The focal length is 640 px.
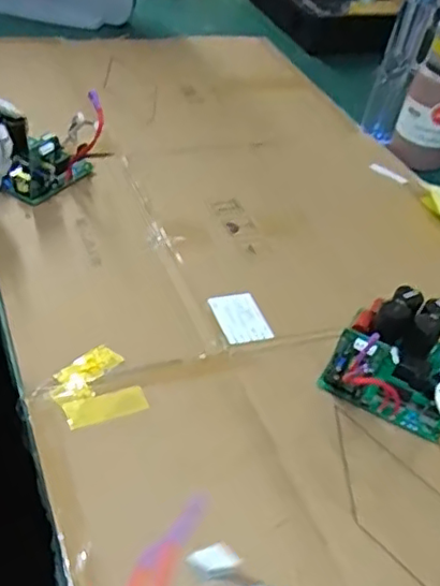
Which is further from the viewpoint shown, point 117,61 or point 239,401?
point 117,61

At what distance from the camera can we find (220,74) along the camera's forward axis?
46.03 inches

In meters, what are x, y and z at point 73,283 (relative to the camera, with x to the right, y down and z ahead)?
(-0.174, -0.010, 0.754)

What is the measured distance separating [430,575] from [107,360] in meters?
0.332

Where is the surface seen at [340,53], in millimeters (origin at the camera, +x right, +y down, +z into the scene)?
(248, -497, 1430)

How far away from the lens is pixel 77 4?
130.7cm

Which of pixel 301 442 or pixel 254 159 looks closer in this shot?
pixel 301 442

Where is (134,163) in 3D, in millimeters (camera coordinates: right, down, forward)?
(-120, -179, 911)

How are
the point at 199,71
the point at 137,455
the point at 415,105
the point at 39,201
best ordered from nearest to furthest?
1. the point at 137,455
2. the point at 39,201
3. the point at 415,105
4. the point at 199,71

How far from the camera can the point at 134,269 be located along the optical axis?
2.498 feet

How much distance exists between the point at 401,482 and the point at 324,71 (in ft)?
3.444

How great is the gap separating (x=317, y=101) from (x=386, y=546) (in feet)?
2.699

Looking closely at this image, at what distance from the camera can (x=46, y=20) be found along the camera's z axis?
51.04 inches

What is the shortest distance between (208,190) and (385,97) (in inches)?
14.70

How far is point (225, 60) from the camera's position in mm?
1212

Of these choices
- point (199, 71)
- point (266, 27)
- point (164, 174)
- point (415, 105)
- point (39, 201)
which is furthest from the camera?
point (266, 27)

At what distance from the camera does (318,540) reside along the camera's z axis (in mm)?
503

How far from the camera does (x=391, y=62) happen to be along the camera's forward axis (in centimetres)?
102.8

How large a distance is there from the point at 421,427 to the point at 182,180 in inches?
18.02

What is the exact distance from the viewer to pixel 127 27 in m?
1.322

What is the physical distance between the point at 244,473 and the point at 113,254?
33.3cm

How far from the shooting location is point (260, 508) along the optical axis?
0.514 metres

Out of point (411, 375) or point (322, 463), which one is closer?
point (322, 463)
